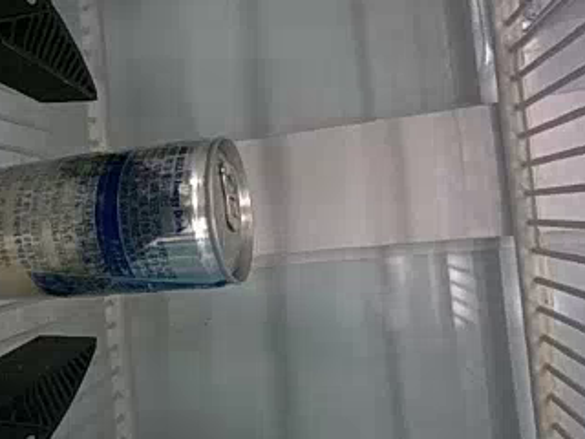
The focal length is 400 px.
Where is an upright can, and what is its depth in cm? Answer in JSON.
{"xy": [169, 220], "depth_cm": 11.9}
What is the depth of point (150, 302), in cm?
32.4
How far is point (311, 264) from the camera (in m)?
0.295
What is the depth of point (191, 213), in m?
0.118
